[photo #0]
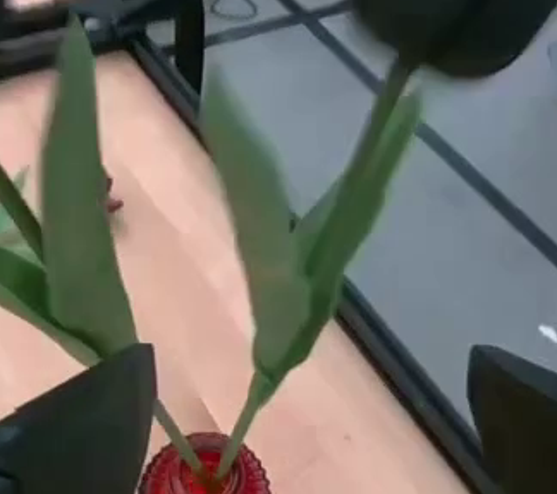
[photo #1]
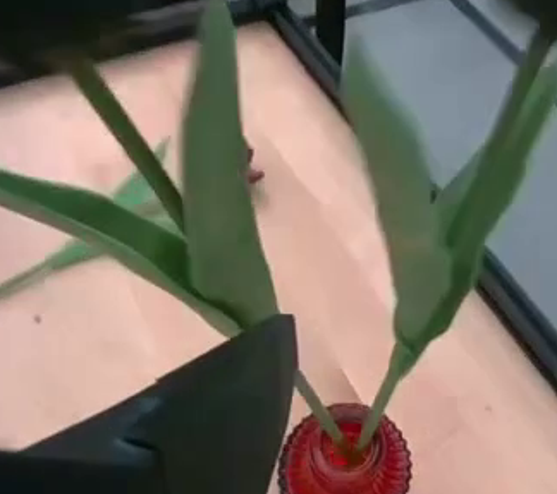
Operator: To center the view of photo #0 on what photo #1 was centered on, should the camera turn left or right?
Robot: left
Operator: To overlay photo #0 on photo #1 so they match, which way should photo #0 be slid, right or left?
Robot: right
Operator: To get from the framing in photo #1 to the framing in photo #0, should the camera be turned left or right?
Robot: right
